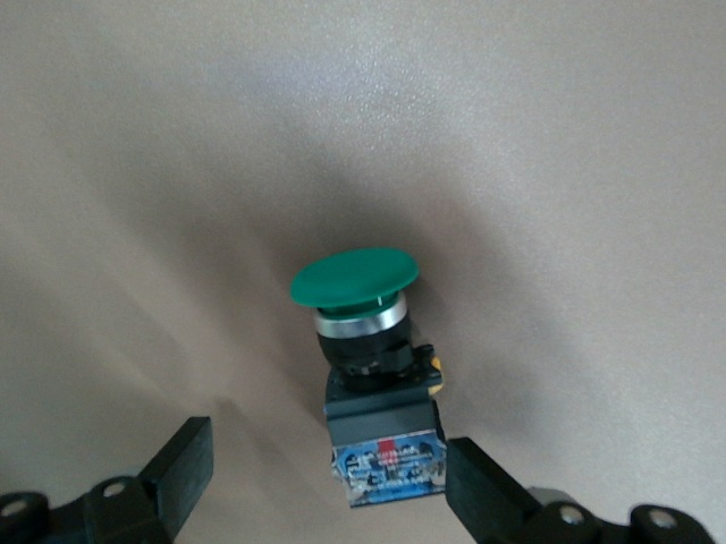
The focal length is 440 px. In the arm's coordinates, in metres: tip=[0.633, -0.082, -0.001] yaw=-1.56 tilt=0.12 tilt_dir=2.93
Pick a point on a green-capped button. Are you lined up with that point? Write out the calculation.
Green-capped button: pixel (356, 282)
Where the gripper would land: (336, 433)
Gap right in the image: about 0.009 m
Gap up in the image: about 0.063 m
Image right, in the arm's axes = (cos(yaw), sin(yaw)) = (cos(-1.56), sin(-1.56)) = (0.011, -1.000)
Image up, in the arm's axes = (-sin(yaw), cos(yaw)) = (1.000, 0.011)
Move = gap right * image right + gap up * image up = 0.009 * (0.011, -1.000) + 0.063 * (1.000, 0.011) = (0.063, -0.008) m
New position = tip + move = (0.633, -0.082) + (0.063, -0.008) = (0.696, -0.090) m
Distance to move = sqrt(0.063^2 + (-0.008)^2) = 0.064 m
Lined up (within 0.02 m)? 0.064 >= 0.02, so no
